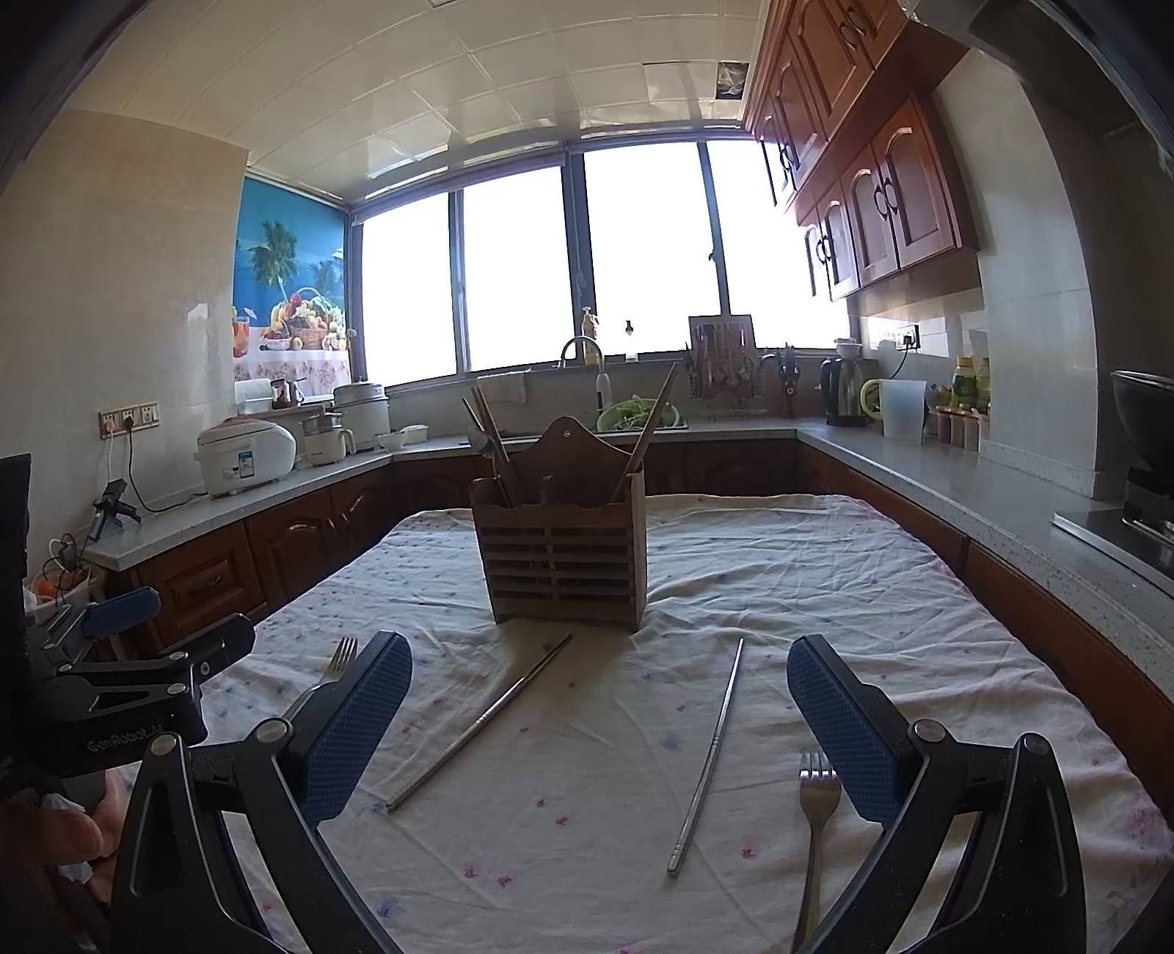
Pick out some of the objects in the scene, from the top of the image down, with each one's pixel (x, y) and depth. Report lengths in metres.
- electric kettle: [841, 378]; 1.274 m
- sauce bottle: [964, 381]; 0.921 m
- white rice cooker: [363, 407]; 1.743 m
- white plastic pitcher: [901, 409]; 0.914 m
- white rice cooker: [235, 455]; 1.033 m
- wooden utensil holder: [558, 560]; 0.388 m
- silver fork: [345, 654]; 0.346 m
- silver fork: [820, 787]; 0.177 m

